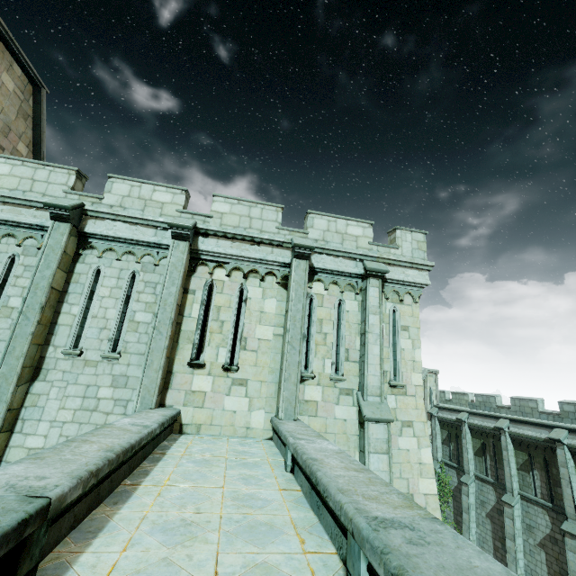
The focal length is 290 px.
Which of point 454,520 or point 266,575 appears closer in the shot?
point 266,575

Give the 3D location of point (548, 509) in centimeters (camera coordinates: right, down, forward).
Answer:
(1534, 1306, 1695)

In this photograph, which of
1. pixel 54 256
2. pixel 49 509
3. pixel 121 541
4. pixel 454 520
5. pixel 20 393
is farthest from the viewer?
pixel 454 520

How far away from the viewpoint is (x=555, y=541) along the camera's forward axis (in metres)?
16.3

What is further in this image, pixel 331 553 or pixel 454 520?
pixel 454 520

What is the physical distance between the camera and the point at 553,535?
1641cm

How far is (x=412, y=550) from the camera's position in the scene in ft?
6.66

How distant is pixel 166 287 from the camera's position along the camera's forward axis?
8039 millimetres

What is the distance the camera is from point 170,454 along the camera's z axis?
223 inches

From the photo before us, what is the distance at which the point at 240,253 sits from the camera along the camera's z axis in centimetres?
902

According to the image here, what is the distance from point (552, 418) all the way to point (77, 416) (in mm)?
28423

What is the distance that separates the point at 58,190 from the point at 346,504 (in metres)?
10.7

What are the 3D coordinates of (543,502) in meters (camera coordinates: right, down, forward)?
(15.23, 12.81, 17.19)

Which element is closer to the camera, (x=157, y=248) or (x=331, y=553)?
(x=331, y=553)

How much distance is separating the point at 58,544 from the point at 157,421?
3.06m

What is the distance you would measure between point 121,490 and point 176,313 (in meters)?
4.85

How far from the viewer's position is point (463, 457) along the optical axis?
23.0m

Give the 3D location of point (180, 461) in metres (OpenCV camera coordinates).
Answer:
(-1.99, 3.21, 5.33)

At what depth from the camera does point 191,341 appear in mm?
8305

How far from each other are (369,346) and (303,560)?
259 inches

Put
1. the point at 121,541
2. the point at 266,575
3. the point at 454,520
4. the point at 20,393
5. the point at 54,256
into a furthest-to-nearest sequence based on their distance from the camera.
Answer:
the point at 454,520, the point at 54,256, the point at 20,393, the point at 121,541, the point at 266,575

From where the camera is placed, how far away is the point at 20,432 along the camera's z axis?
273 inches

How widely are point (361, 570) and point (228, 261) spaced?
786 centimetres
